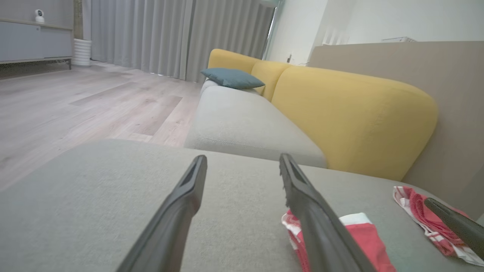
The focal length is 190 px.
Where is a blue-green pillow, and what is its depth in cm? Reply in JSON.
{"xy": [234, 78], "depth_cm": 168.8}
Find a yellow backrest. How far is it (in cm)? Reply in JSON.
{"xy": [365, 115], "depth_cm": 66.5}
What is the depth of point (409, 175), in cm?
76.4
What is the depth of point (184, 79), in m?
3.538
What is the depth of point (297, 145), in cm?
74.3
